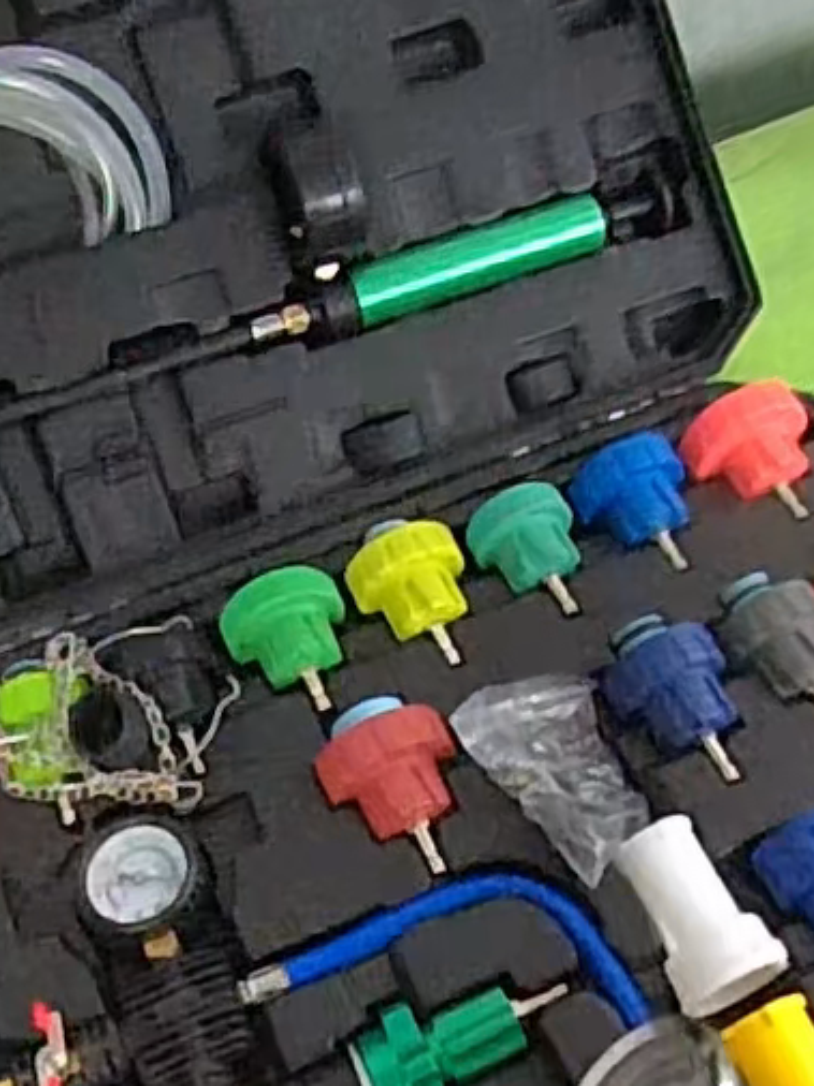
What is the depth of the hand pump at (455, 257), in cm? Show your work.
Opposite edges: (246, 326), (659, 203)
Physical size ≈ 23.8 cm
Apparent size = √((659 - 246)² + (326 - 203)²) = 431 px
Focal length ≈ 1240 px
Depth = focal length × physical size / apparent size = 1240 × 23.8 / 431 = 68.5 cm
